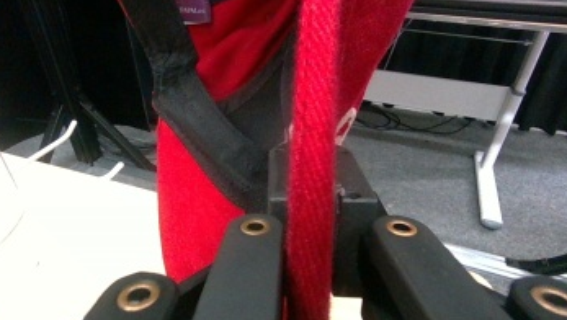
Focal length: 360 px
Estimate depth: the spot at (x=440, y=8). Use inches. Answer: approximately 33.7 inches
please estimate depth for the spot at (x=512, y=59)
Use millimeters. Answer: approximately 1583 millimeters
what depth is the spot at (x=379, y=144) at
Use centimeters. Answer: approximately 178.1 centimeters
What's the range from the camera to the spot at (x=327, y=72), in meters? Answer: approximately 0.069 meters
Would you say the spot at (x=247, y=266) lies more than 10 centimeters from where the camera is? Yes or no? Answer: no
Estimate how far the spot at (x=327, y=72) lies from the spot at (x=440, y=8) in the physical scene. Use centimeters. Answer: approximately 93.7 centimeters
